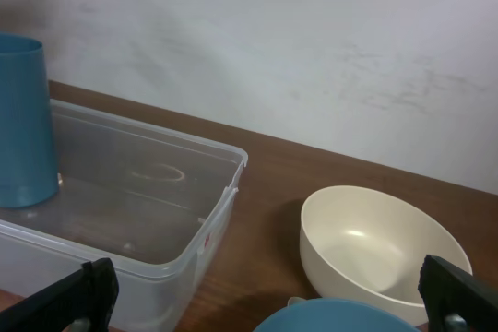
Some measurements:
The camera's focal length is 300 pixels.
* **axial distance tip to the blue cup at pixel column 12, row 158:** 19.9cm
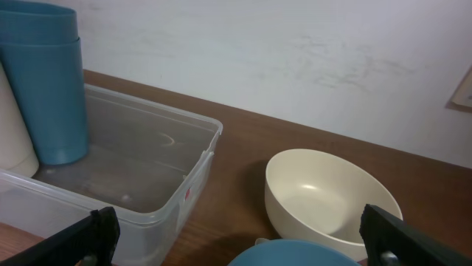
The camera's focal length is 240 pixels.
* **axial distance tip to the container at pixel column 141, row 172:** 23.0cm
